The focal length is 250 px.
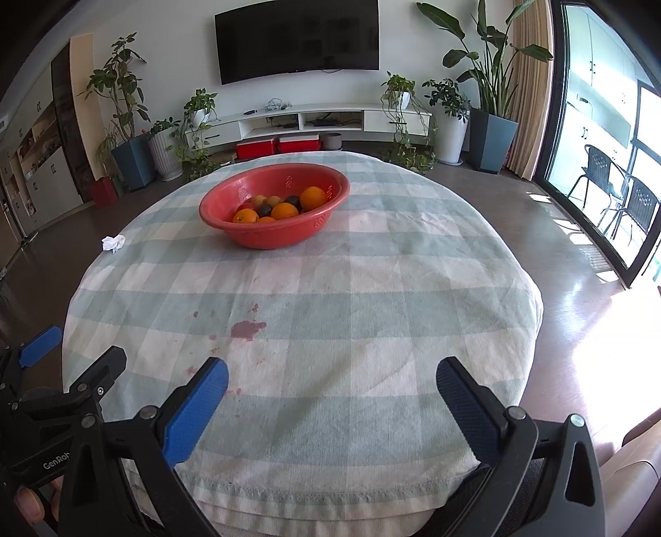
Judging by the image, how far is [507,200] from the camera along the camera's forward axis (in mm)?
1420

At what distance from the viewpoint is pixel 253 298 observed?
24.9cm

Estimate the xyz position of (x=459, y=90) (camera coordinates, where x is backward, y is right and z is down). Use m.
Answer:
(-1.489, 1.110, -1.710)

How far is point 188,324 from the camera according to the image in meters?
0.228

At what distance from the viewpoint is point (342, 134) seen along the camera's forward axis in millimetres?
1978

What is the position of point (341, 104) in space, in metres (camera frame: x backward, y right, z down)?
(-1.713, 0.080, -1.524)

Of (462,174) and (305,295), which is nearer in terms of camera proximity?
(305,295)

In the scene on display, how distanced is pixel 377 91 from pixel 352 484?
2414 mm

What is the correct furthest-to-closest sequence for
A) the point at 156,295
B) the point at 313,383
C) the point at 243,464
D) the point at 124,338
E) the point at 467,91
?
the point at 467,91 > the point at 156,295 > the point at 124,338 > the point at 313,383 > the point at 243,464

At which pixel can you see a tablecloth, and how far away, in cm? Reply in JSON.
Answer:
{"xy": [372, 289], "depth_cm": 25.2}

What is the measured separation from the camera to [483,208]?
1324mm

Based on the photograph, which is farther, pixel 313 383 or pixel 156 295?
pixel 156 295

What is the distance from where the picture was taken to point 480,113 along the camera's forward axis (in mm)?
1416

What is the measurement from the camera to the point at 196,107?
148.6cm

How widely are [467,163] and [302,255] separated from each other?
230.2cm

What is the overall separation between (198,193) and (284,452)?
49.0 centimetres

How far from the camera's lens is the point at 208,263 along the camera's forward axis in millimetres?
290

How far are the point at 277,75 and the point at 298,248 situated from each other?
220.3 centimetres
